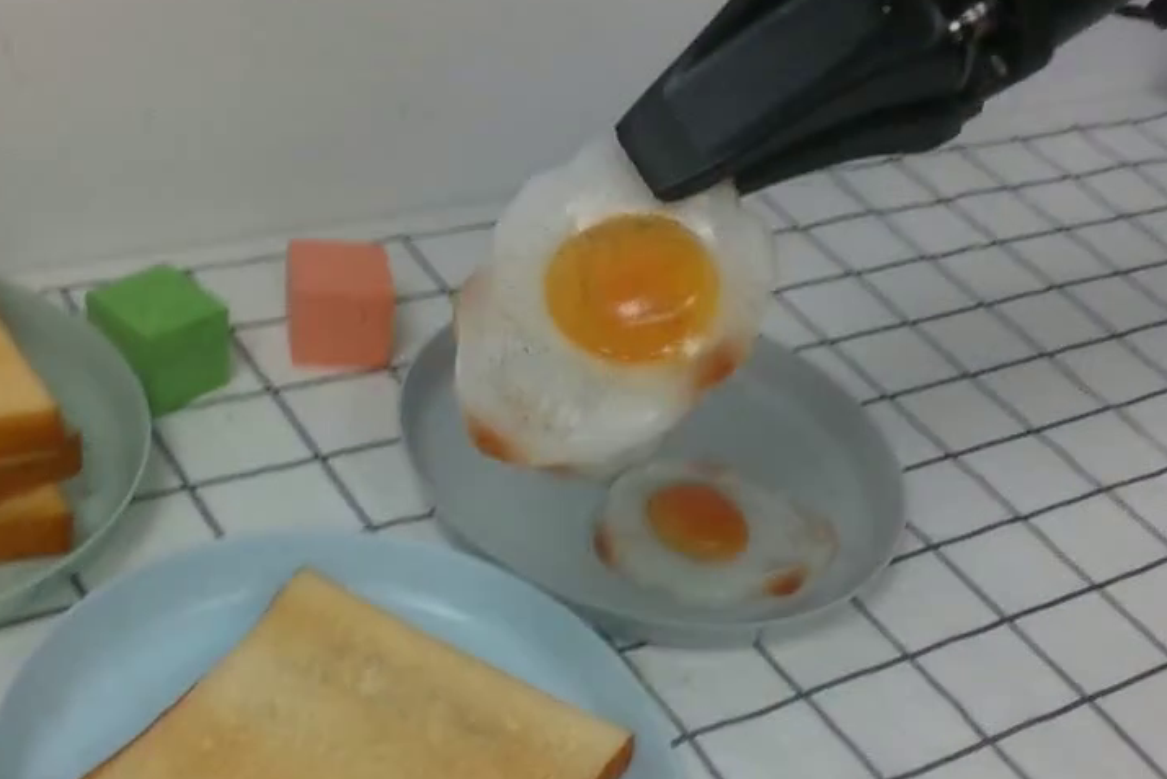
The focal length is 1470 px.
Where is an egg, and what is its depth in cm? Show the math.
Position in the image: (611, 306)
Edges: (543, 468), (655, 199)
Size in pixels = sqrt((655 - 543)^2 + (468 - 199)^2) = 291 px
Real size: about 6.6 cm
Depth = focal length * real size / size in pixels = 1470 * 6.6 / 291 = 33.3 cm
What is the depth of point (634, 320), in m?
0.331
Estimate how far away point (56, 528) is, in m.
0.445
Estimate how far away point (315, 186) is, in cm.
60.5
